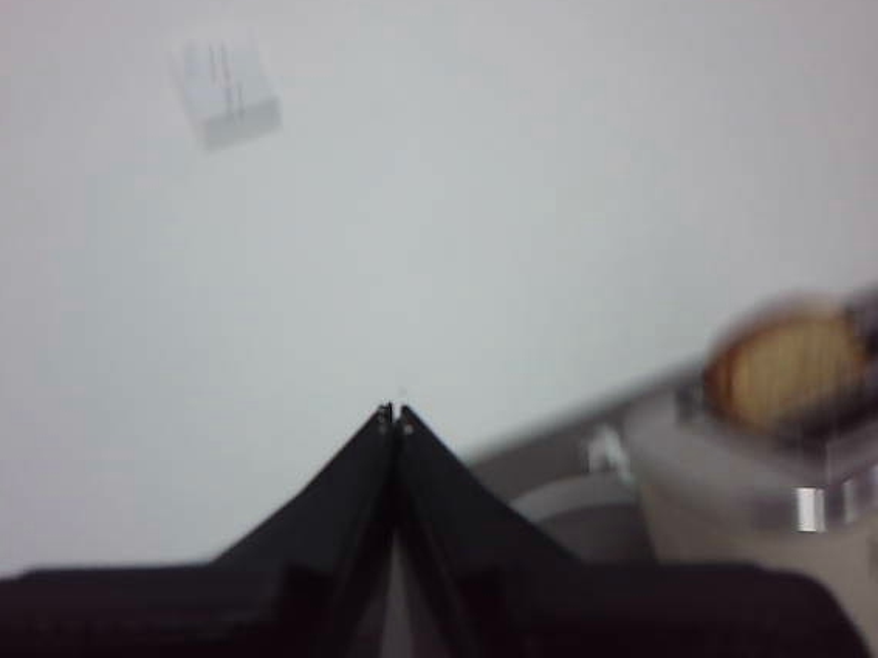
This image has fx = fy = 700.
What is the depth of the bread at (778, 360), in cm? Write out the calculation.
Real size ~ 5.6 cm
Edge pixels: (756, 320), (804, 404)
Apparent size = sqrt((804 - 756)**2 + (404 - 320)**2) = 97 px
Distance = focal length * real size / apparent size = 700 * 5.6 / 97 = 40.4 cm
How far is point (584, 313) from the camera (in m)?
0.87
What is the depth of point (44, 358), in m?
0.73
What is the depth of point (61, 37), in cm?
68.9
